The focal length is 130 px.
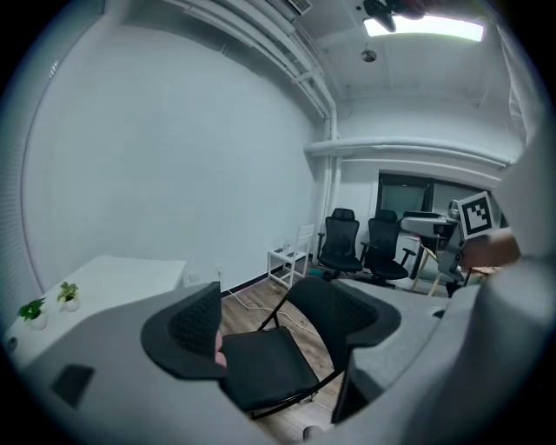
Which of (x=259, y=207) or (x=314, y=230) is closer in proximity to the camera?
(x=259, y=207)

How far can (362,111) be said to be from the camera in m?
1.62

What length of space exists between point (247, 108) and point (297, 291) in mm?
1701

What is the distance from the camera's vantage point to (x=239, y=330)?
36.23 inches

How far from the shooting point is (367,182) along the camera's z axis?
1.90 meters

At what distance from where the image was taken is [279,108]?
1.46 meters

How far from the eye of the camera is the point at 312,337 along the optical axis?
2.956 feet

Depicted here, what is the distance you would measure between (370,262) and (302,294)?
4.883ft

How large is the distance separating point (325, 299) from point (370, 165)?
2324 mm

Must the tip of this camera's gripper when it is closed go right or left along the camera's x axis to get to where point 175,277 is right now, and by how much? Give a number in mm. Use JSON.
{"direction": "left", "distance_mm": 442}

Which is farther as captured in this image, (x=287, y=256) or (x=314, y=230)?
(x=314, y=230)

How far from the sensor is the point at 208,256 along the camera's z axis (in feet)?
3.72

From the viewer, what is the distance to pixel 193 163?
2.951 ft

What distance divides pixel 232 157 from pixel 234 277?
4.258 feet

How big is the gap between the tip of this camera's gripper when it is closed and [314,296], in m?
0.51

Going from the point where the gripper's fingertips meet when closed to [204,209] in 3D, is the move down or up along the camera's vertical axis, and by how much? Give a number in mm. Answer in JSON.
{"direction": "up", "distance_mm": 152}

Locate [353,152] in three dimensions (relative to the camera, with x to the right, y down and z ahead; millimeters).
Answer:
(1183, -1052, 1716)

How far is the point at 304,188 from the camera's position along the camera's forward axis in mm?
2232

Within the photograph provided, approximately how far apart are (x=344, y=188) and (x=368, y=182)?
16.96 inches

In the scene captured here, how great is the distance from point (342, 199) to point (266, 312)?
209.3 centimetres

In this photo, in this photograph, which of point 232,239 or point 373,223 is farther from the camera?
point 373,223

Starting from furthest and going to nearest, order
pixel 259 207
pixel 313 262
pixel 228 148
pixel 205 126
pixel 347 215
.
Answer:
pixel 313 262
pixel 347 215
pixel 259 207
pixel 228 148
pixel 205 126

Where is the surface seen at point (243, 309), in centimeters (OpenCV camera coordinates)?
(-34.1, 92.9, 117.8)

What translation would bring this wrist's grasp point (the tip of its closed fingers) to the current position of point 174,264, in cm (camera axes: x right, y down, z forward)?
(-53.1, 17.3, 43.8)

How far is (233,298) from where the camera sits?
1.31 meters

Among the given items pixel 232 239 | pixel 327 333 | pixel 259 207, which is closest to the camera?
pixel 327 333

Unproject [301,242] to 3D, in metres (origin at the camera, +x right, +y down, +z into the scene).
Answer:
(0.306, 0.262, 1.545)
